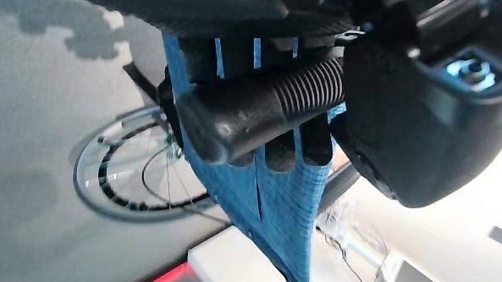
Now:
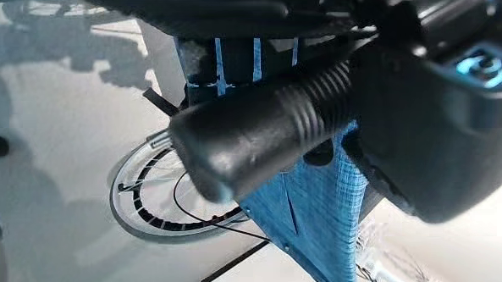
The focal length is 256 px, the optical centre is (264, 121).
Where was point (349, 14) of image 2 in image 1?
on the gripper
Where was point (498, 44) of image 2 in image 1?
on the gripper
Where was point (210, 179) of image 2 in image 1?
on the gripper
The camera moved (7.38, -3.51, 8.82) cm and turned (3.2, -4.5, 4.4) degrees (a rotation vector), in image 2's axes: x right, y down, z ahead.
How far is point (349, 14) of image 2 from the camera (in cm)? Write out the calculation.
Match in image 1: it moves with the camera, so can't triangulate
Depth ≈ 6.3 cm
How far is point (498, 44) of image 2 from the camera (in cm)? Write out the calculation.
Match in image 1: it moves with the camera, so can't triangulate
Depth ≈ 5.6 cm
